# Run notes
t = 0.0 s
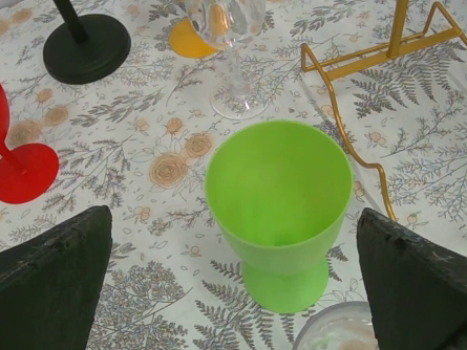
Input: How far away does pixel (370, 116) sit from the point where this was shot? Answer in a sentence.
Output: That's 18.4 inches.
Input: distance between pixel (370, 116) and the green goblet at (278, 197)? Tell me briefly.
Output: 7.8 inches
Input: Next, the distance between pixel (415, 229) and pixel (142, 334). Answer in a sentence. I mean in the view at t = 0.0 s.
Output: It comes to 10.0 inches.
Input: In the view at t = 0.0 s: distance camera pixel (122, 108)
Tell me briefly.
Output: About 20.2 inches from the camera.
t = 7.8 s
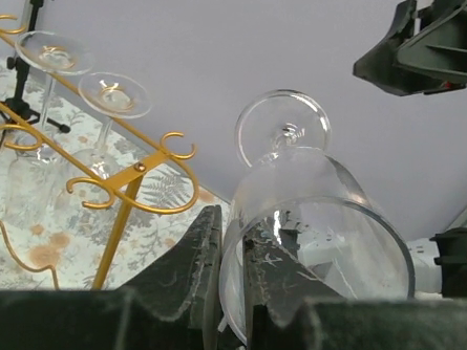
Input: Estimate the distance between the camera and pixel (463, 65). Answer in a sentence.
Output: Its depth is about 15.7 inches.
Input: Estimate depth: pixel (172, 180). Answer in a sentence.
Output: It's about 37.4 inches away.
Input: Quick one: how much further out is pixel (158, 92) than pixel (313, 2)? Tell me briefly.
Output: By about 7.5 inches.
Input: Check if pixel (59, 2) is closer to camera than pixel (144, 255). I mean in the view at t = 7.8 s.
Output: no
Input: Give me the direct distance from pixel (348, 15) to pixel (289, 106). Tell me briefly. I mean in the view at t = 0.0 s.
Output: Straight line: 6.1 inches.
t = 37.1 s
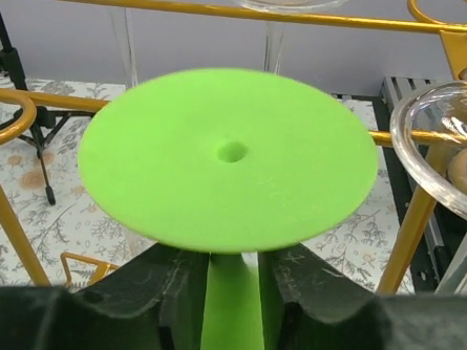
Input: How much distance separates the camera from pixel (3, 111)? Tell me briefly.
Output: Close to 28.0 inches.
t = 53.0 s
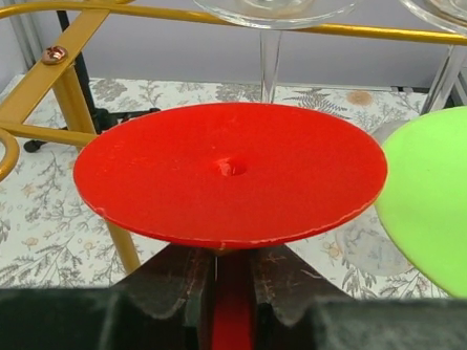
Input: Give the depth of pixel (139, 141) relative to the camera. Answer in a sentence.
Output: That's 4.7 inches.
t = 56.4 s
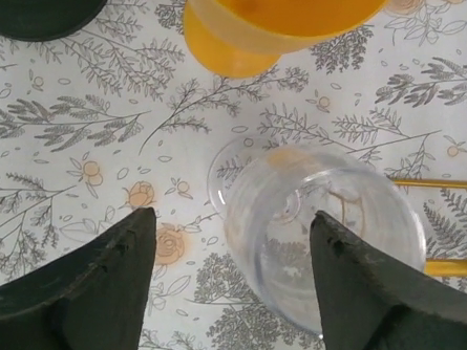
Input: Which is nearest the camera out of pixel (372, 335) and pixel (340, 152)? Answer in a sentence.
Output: Pixel (372, 335) sits closer.
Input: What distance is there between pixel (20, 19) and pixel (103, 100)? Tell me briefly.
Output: Looks like 2.8 inches.
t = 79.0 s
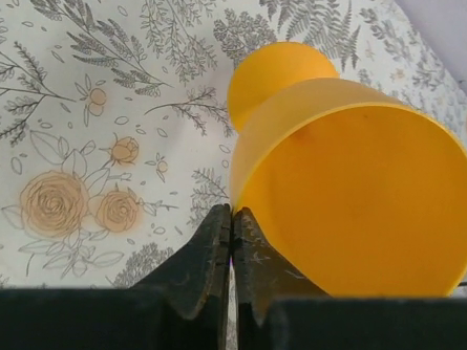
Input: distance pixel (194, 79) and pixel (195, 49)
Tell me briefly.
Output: Best guess: 0.9 inches.
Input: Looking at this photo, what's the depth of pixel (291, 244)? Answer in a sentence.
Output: I'd say 7.2 inches.
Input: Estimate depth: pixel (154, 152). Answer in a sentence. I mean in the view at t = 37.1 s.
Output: Pixel (154, 152) sits about 4.4 inches away.
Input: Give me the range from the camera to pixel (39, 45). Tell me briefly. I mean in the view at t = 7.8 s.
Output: Looks like 17.6 inches.
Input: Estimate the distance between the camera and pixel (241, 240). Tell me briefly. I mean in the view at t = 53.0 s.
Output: About 3.4 inches.
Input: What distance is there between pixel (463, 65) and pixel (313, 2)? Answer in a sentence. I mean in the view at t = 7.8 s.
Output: I get 18.6 inches.
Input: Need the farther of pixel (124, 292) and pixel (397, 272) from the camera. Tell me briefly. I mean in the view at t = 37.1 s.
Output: pixel (397, 272)
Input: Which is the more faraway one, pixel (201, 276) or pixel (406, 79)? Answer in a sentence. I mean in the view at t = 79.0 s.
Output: That would be pixel (406, 79).
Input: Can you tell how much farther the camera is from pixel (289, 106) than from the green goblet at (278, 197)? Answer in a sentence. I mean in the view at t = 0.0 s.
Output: Pixel (289, 106) is farther by 6.5 inches.
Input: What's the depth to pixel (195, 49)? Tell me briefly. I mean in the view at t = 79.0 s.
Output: Looks like 13.1 inches.
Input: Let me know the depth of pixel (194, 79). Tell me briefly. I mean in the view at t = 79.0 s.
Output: 13.1 inches from the camera.
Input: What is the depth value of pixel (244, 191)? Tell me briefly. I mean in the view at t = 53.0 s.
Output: About 3.9 inches.
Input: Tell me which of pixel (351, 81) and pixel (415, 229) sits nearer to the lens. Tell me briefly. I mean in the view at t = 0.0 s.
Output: Pixel (415, 229), I think.
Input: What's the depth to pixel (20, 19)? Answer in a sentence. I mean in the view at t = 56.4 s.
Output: The camera is 11.1 inches from pixel (20, 19).
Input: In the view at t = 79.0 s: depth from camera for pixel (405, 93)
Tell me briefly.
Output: Depth: 20.4 inches.
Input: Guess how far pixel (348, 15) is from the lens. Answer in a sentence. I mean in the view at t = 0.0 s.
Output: Its depth is about 21.4 inches.
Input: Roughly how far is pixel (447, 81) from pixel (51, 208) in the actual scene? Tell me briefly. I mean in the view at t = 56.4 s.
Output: Roughly 11.8 inches in a straight line.
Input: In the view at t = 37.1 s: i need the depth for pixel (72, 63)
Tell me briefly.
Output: About 33.0 inches from the camera.
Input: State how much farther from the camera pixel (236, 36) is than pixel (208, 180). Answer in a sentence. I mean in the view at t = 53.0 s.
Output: It's 25.6 inches farther away.
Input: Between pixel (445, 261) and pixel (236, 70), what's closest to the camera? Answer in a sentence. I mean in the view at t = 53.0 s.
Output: That's pixel (445, 261).
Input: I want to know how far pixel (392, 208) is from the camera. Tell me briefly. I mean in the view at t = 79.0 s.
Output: 6.7 inches, roughly.
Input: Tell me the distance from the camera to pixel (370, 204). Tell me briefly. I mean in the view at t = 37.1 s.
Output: 22.4 inches or so.
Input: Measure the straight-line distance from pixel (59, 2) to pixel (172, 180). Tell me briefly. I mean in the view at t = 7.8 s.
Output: Approximately 18.9 inches.
